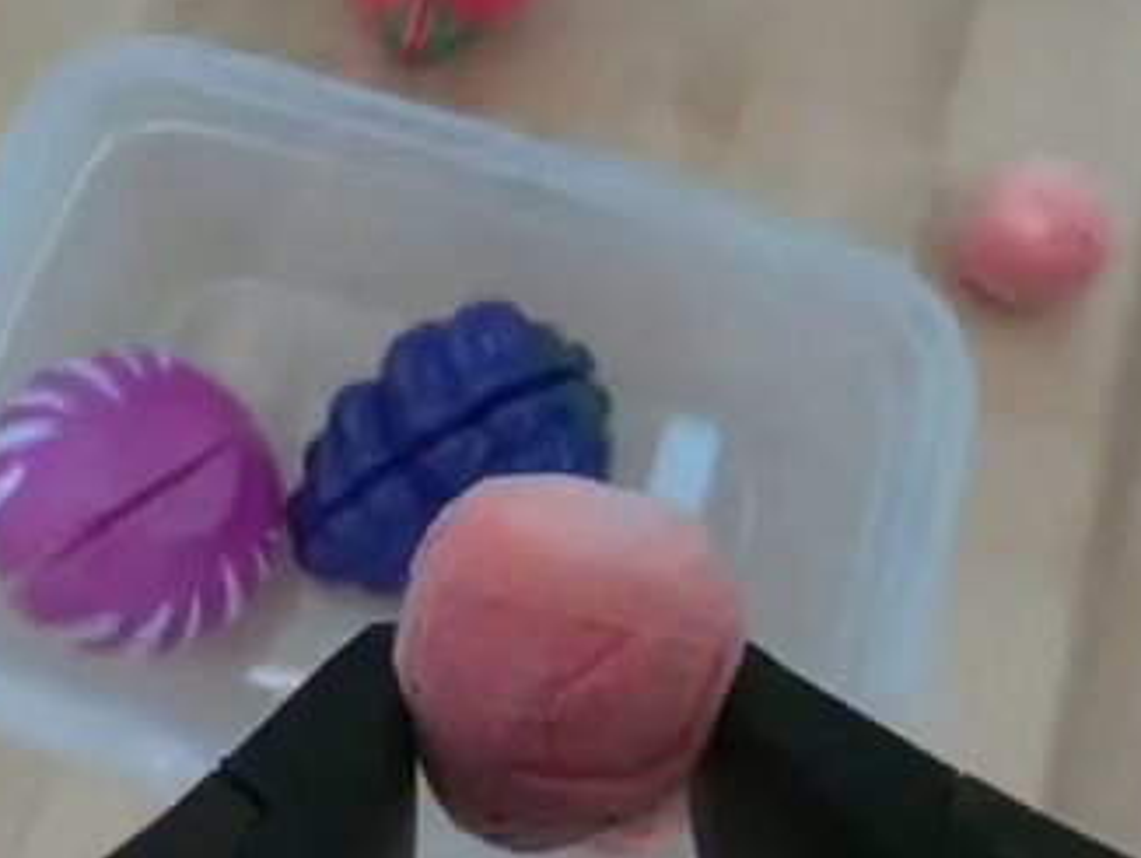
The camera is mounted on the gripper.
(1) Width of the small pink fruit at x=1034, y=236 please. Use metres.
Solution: 0.029 metres
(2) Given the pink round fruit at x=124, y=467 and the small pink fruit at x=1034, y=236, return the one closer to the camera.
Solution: The pink round fruit
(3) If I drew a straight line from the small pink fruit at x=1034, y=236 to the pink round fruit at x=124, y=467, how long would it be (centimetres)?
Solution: 18.3 centimetres
